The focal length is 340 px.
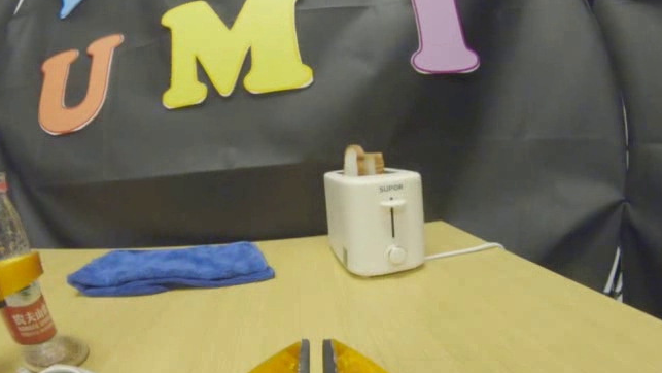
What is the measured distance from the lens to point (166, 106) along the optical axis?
764 millimetres

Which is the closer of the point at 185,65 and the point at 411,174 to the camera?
the point at 411,174

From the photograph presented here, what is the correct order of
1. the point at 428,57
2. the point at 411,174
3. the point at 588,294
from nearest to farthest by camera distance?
the point at 588,294
the point at 411,174
the point at 428,57

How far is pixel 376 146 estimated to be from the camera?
0.746 m

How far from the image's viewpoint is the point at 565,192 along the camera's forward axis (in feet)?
2.231

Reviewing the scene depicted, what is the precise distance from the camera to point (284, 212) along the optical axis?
77.5cm

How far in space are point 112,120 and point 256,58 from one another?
42.8 cm

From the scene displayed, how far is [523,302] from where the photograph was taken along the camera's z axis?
35.0 cm

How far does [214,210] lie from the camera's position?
2.546 ft

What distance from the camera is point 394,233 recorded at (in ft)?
1.625

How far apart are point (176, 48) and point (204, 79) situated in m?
0.142

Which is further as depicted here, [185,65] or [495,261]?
[185,65]

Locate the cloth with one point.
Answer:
(173,268)

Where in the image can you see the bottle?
(3, 229)

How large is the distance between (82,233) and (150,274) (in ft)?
1.662

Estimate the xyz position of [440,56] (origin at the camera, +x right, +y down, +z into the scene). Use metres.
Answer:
(0.249, -0.340, 0.698)

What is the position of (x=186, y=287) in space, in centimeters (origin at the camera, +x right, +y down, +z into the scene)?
(-23.3, 18.2, 49.1)

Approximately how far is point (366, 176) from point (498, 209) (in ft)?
1.281

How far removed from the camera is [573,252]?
0.674 metres
